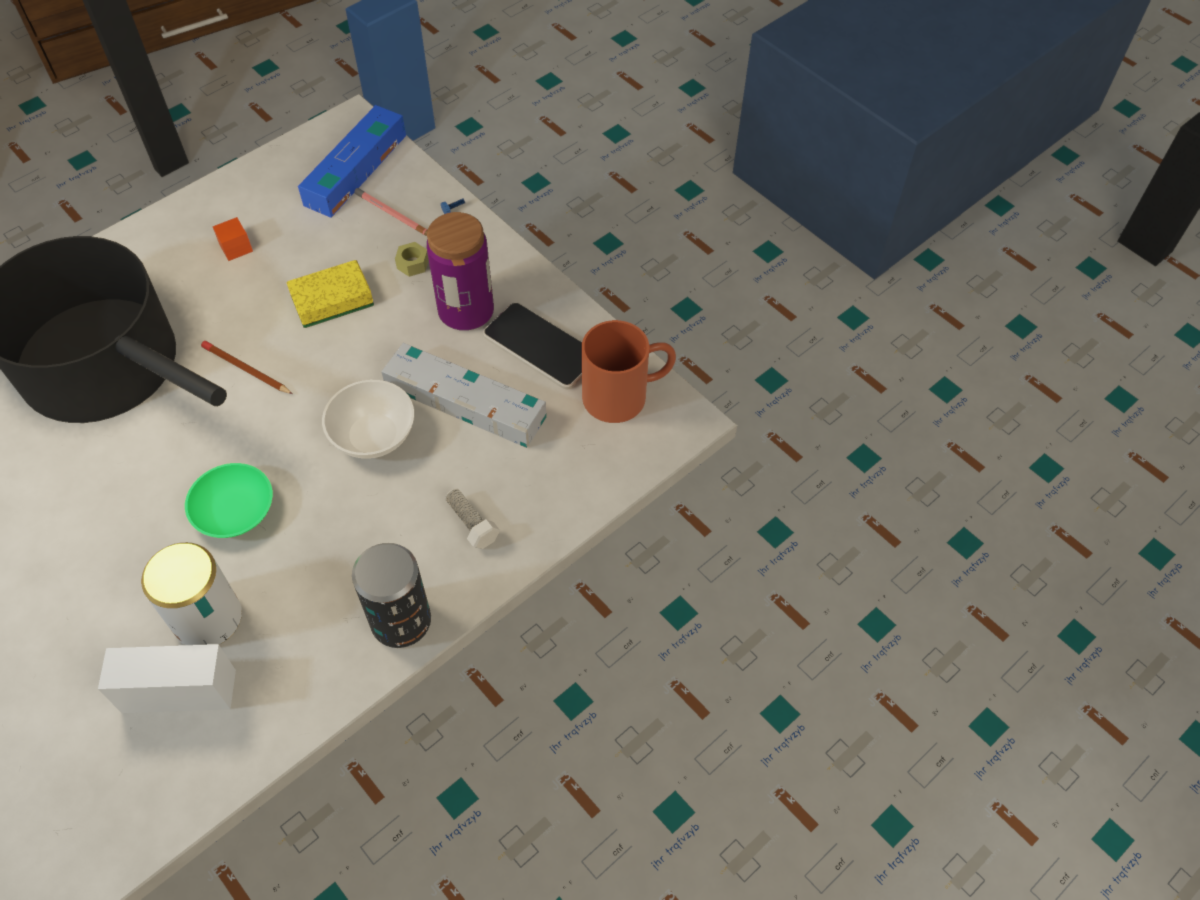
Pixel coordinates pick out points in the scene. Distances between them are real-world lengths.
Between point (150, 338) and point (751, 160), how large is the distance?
1510 millimetres

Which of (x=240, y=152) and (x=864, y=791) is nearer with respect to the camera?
(x=864, y=791)

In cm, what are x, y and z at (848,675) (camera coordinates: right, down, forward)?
(41.8, 38.0, 192.8)

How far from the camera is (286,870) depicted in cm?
174.9

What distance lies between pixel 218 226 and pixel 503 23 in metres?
1.574

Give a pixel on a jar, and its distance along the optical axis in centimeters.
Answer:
[460,270], 135.9 centimeters

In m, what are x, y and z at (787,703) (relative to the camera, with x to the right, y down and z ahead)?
(0.311, 0.421, 1.901)

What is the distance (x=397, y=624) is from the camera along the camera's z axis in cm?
117.1

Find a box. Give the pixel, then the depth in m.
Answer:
(352,161), 1.570 m

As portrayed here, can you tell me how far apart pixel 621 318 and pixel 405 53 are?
737 mm

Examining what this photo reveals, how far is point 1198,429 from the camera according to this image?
220.7cm

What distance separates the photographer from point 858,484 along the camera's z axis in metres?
2.133

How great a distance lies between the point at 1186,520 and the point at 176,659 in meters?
1.776

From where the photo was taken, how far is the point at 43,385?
4.300 ft

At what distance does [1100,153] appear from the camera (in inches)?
103.16

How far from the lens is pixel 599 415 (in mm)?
1379

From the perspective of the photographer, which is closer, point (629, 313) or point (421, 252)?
point (421, 252)

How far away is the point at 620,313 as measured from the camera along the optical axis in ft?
7.716

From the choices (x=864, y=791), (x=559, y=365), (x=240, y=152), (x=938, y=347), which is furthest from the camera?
(x=240, y=152)
